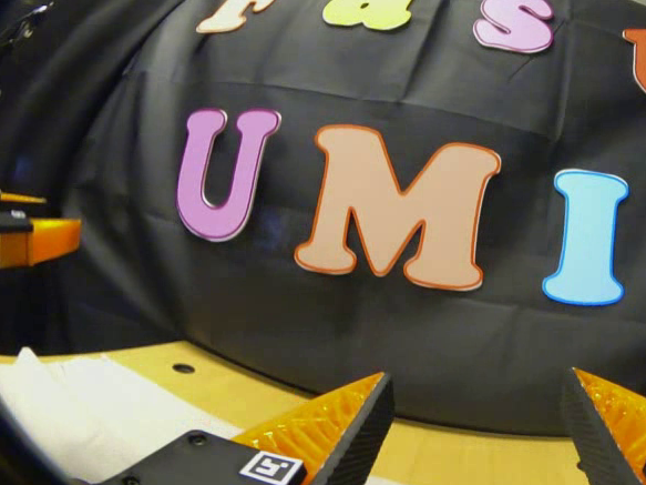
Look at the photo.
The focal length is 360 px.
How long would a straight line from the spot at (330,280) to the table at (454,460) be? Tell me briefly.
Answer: approx 467 millimetres
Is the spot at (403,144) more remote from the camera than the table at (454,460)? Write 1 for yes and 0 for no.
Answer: 1
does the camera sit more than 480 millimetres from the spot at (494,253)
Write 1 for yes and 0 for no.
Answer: 1
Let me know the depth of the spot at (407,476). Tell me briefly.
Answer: Approximately 460 millimetres.
